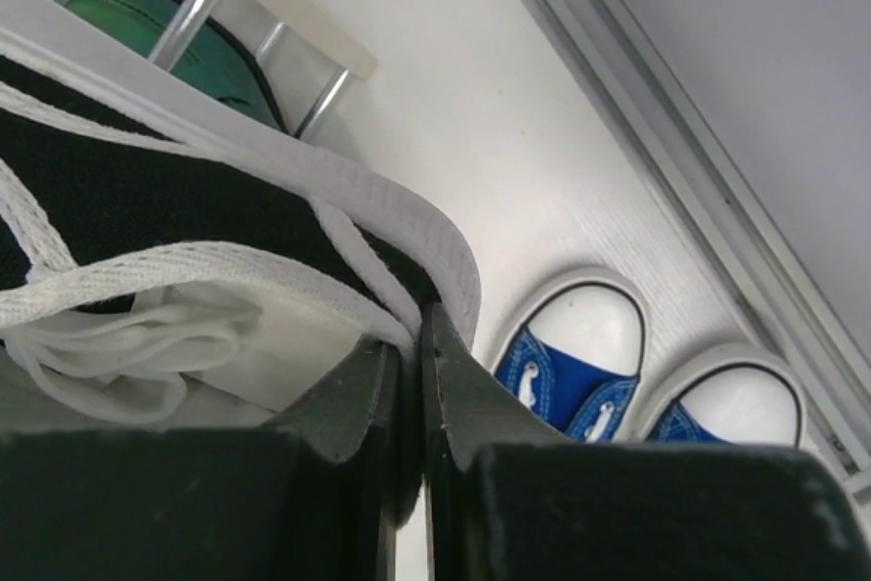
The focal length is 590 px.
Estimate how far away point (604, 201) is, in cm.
39.2
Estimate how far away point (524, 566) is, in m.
0.03
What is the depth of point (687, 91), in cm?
38.0
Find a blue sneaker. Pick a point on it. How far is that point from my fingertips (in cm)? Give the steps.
Where the fingertips would meet: pixel (413, 311), depth ≈ 14.9 cm
Blue sneaker: pixel (571, 361), depth ≈ 35.5 cm
Forward = object depth - fingertip depth = 35.5 - 14.9 = 20.6 cm
Right of the fingertips ≈ 8.9 cm
Down from the fingertips ≈ 5.8 cm
Total distance = sqrt(forward^2 + right^2 + down^2) = sqrt(20.6^2 + 8.9^2 + 5.8^2) = 23.2 cm
